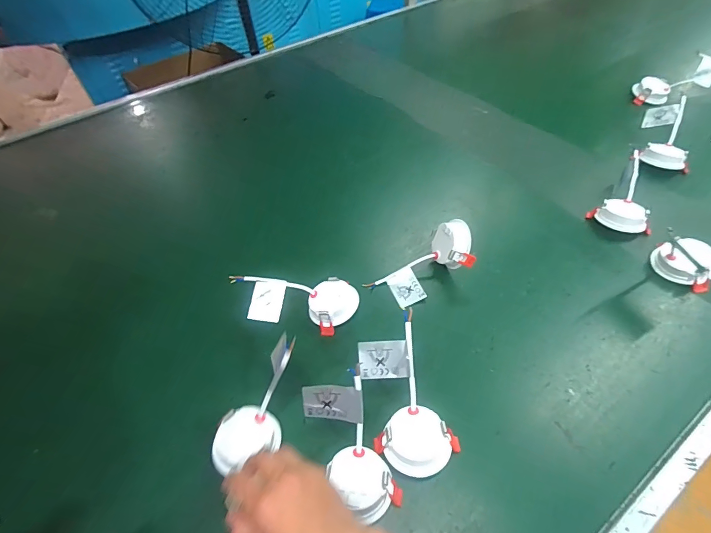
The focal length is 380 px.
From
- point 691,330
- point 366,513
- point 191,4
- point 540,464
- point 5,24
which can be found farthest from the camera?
point 5,24

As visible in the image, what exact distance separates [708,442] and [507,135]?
0.62m

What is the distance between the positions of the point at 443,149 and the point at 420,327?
0.46 m

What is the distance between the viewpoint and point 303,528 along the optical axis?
27.1 centimetres

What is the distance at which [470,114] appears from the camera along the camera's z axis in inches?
34.09

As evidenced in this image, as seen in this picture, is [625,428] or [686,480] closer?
[686,480]

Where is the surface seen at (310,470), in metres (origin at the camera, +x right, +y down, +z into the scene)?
(-0.037, 0.168, 0.311)

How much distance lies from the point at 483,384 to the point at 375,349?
5.90 inches

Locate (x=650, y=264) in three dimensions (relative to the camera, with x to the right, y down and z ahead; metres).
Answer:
(0.431, -0.003, 0.550)

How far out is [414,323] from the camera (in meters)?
0.52

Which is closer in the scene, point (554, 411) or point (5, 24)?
point (554, 411)

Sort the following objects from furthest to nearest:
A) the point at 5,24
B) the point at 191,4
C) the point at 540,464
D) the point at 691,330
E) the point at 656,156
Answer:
1. the point at 5,24
2. the point at 191,4
3. the point at 656,156
4. the point at 691,330
5. the point at 540,464

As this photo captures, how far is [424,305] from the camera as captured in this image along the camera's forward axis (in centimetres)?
53.9

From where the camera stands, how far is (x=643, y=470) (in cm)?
38.2

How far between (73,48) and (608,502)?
219.4cm

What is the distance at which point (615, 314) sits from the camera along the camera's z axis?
0.51 m

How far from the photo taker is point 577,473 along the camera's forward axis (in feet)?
1.28

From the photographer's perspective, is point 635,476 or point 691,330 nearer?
point 635,476

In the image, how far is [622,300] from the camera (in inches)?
20.39

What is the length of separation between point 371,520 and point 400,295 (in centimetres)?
28.2

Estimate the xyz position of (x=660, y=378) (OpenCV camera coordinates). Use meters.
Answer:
(0.361, 0.133, 0.446)

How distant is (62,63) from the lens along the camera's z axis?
2.12m

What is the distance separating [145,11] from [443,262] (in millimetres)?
1224
